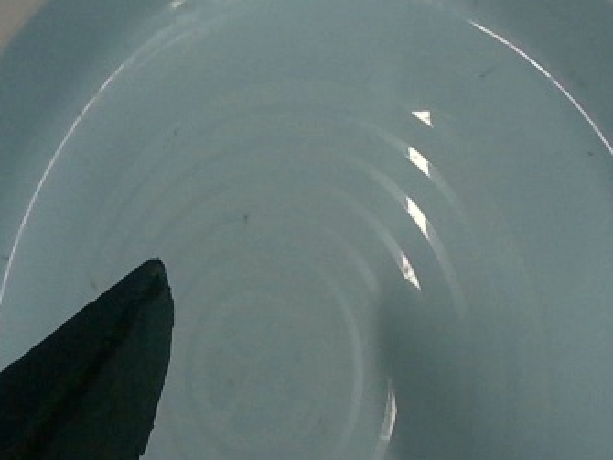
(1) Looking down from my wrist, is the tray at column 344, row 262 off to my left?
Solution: yes
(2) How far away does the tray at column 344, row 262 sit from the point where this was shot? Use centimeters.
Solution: 13.0 cm
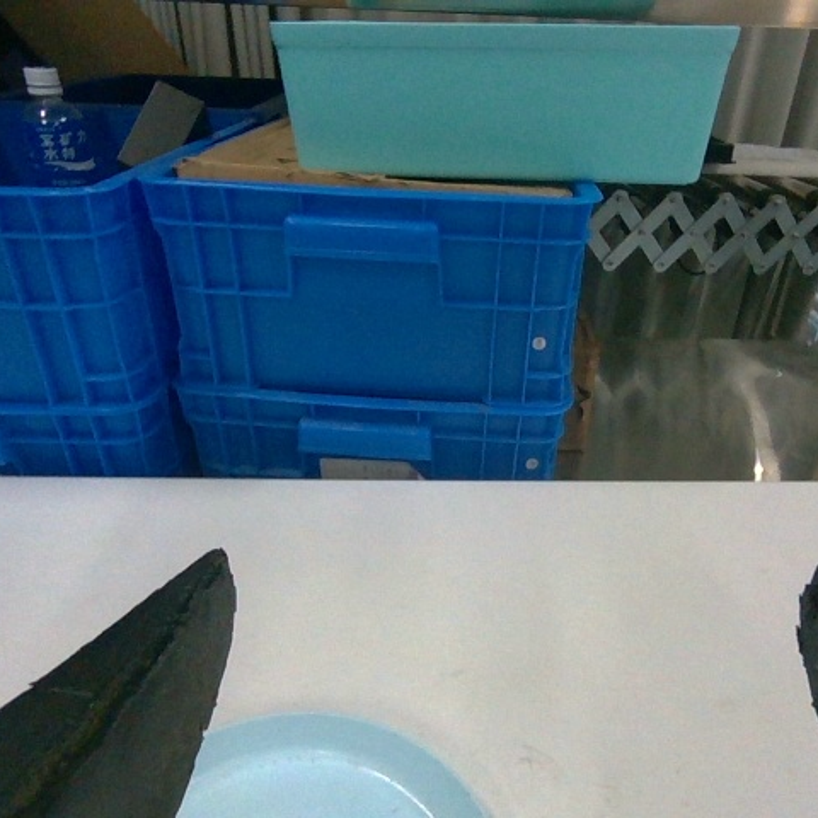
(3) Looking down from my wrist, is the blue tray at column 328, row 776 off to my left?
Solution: yes
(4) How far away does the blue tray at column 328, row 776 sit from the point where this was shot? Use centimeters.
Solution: 31.2 cm
